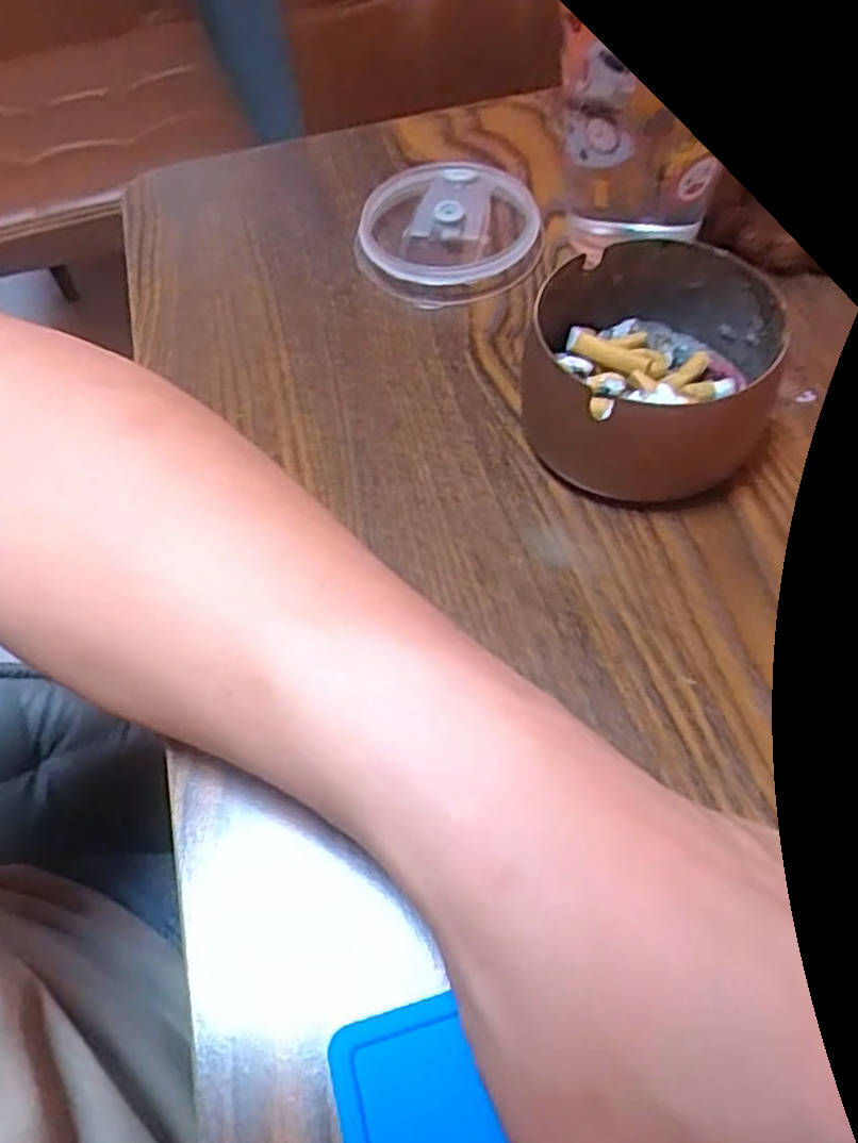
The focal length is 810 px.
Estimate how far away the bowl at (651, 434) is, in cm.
29.3
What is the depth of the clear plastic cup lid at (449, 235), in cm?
36.8
